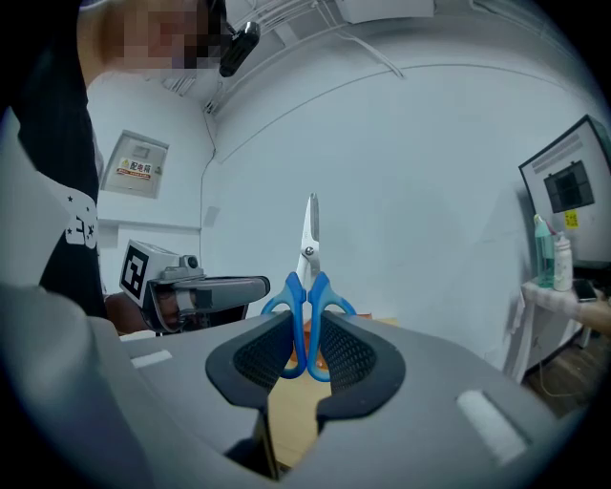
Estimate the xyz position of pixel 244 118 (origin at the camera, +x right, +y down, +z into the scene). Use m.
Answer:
(-0.605, -1.186, 1.082)

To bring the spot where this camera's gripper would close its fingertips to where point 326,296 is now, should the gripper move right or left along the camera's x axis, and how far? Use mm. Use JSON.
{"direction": "right", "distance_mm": 21}

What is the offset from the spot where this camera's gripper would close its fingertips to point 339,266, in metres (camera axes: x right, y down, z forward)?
(0.162, 0.071, 0.574)

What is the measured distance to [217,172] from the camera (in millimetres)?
1206

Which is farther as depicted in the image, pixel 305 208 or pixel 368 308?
pixel 305 208

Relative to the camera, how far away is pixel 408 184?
547 millimetres

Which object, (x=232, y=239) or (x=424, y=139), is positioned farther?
(x=232, y=239)

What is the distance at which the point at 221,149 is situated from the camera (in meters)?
1.209

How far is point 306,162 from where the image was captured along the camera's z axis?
778 mm

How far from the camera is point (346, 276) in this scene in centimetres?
66.4

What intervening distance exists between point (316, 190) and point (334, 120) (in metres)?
0.462

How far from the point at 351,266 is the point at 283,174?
680mm

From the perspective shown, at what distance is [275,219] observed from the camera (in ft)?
2.831

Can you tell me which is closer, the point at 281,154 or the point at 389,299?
the point at 389,299

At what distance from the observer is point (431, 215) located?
1.645 ft

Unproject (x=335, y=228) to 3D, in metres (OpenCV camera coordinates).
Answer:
(0.138, -0.062, 0.697)

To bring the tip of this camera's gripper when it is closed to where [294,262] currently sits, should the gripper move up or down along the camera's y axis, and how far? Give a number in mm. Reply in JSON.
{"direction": "down", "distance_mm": 63}

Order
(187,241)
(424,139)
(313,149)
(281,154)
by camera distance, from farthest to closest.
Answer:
1. (187,241)
2. (281,154)
3. (313,149)
4. (424,139)

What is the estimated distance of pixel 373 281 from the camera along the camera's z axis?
1.989 feet

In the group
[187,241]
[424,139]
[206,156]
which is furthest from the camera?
[206,156]

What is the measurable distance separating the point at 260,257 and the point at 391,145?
3.221ft

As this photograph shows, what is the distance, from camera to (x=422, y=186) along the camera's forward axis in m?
0.518

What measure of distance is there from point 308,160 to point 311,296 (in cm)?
83.8

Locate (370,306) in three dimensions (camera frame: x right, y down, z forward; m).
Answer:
(0.294, 0.300, 0.604)

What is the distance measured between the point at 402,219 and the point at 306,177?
0.540m

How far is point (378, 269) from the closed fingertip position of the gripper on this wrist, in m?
0.595

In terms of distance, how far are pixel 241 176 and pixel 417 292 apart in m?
1.360
